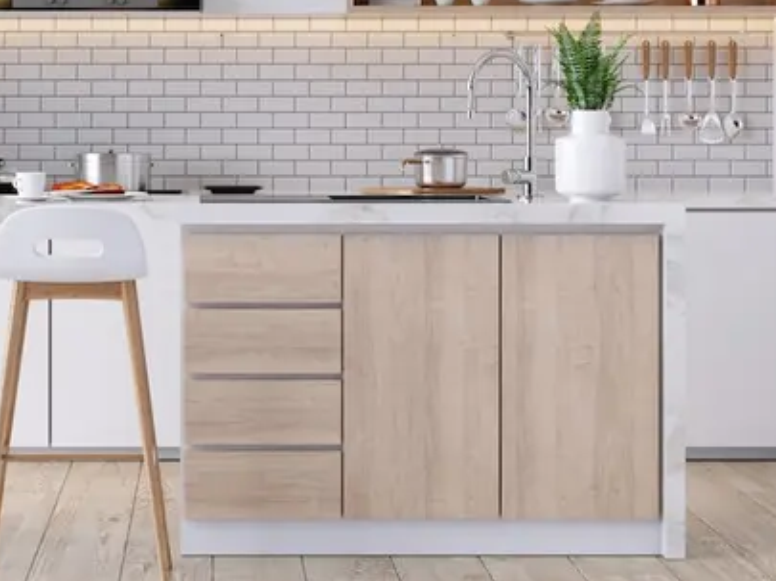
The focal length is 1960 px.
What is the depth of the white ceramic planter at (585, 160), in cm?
515.2
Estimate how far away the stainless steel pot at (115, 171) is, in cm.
684.0
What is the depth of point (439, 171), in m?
5.711
